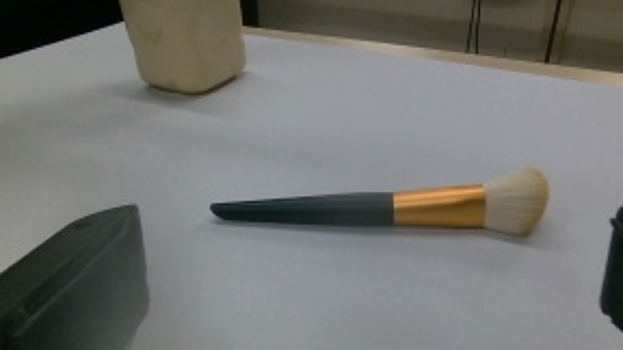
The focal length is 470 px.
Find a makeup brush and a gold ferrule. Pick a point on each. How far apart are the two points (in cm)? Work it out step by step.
Makeup brush: at (500, 206), depth ≈ 23.2 cm
Gold ferrule: at (451, 206), depth ≈ 23.8 cm
Offset in the image plane ≈ 2.3 cm
Depth offset = 23.8 - 23.2 = 0.6 cm
Distance = √(offset in the image plane² + depth offset²) = √(2.3² + 0.6²) = 2.4 cm
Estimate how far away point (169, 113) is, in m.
0.386
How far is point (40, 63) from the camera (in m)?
0.517
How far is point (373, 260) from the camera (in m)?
0.227
